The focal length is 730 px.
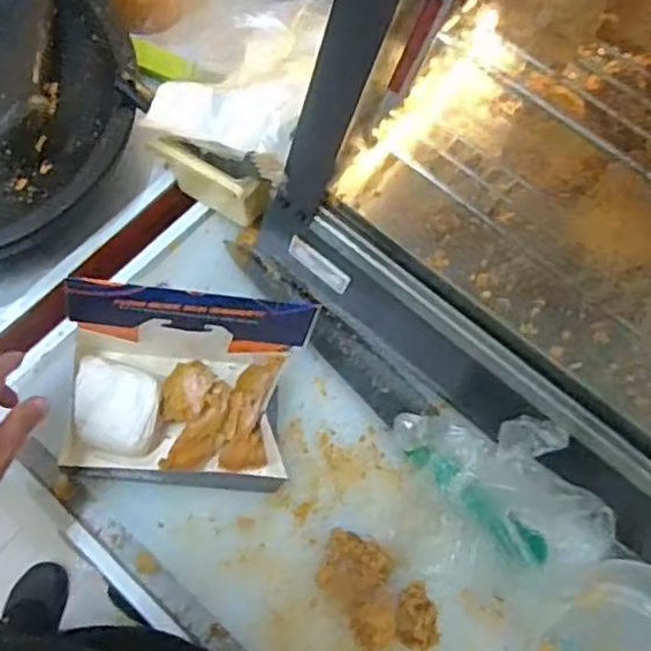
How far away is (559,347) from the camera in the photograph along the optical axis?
587 mm

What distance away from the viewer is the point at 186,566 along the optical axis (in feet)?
1.895

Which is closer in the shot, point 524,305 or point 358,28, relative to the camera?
point 358,28

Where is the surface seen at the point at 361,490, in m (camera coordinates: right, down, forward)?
(0.023, 0.137, 0.638)

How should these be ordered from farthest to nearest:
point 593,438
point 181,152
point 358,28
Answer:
point 181,152
point 593,438
point 358,28

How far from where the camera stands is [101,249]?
0.668 m

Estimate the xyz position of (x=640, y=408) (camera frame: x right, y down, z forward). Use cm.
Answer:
(21.8, 5.7, 58.2)

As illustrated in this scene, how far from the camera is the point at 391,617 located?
22.39 inches

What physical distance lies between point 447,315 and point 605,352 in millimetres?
117

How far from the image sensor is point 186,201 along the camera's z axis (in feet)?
2.331

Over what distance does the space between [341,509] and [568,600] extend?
0.179 meters

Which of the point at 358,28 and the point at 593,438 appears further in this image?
the point at 593,438

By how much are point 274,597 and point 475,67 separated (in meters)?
0.423

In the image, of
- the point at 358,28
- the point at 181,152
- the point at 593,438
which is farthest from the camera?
the point at 181,152

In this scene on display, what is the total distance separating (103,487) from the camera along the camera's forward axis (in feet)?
1.884

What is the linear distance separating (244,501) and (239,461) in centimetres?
3.3

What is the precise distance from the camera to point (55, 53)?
63.9 centimetres

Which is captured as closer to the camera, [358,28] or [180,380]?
[358,28]

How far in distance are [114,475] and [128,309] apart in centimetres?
15.0

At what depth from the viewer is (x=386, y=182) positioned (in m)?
0.601

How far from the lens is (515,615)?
0.613 metres

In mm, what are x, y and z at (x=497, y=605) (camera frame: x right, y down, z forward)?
(126, 217, 619)

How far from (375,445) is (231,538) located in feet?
0.482
